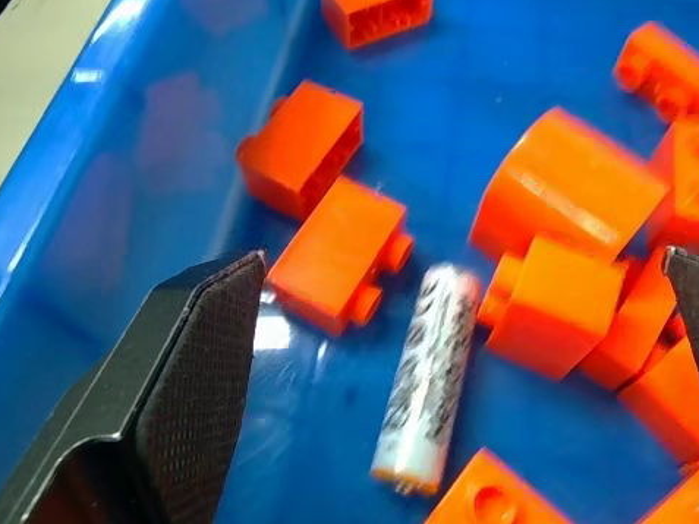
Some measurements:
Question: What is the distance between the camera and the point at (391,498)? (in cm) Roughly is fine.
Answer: 13 cm

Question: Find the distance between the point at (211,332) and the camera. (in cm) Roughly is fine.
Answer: 8 cm

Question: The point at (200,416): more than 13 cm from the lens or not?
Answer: No

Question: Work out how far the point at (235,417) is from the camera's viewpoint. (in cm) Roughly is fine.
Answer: 9 cm

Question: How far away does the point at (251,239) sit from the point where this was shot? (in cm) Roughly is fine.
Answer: 16 cm

